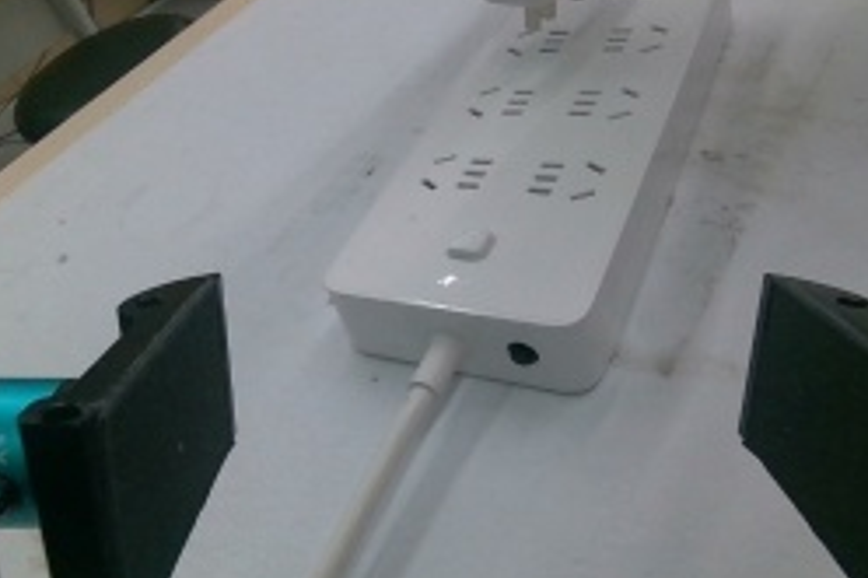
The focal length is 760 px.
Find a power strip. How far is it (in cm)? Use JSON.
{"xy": [495, 257], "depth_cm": 22.2}
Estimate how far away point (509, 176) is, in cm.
24.7
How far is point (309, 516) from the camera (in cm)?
21.3
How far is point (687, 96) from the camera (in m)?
0.268
